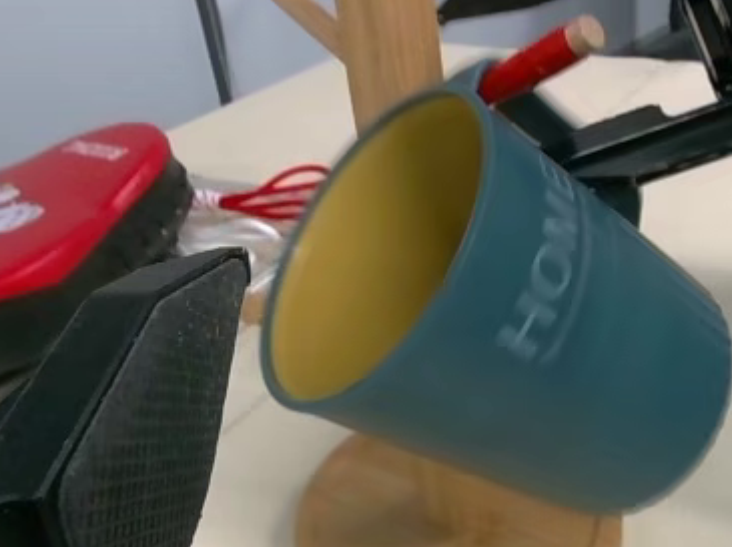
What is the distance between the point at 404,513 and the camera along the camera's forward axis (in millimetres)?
303

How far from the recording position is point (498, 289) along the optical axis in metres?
0.155

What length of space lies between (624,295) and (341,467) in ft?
0.595

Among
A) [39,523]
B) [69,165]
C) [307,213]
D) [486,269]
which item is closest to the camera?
[39,523]

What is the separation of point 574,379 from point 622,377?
0.048 feet

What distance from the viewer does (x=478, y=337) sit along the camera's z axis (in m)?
0.156

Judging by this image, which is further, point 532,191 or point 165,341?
point 532,191

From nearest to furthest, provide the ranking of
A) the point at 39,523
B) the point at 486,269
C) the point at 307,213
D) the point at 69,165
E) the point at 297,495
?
the point at 39,523 → the point at 486,269 → the point at 307,213 → the point at 297,495 → the point at 69,165

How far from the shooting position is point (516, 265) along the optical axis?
0.511 feet

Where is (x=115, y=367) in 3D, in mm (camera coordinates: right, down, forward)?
(-21, 8, 70)

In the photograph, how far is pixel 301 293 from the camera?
0.678 feet

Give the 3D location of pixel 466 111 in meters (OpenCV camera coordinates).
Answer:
(0.023, -0.038, 0.181)

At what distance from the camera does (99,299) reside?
8.0cm

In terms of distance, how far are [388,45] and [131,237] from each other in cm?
26.0

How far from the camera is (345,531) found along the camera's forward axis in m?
0.302

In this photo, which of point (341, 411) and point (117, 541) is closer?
point (117, 541)

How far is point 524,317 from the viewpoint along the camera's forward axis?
159 mm

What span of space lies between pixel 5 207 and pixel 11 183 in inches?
1.43

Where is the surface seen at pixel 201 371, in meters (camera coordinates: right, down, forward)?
(-0.017, 0.010, 0.088)

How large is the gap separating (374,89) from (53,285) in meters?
0.234

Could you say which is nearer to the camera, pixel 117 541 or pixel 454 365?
pixel 117 541

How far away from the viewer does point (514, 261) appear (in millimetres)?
156

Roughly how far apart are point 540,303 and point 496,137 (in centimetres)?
3.6
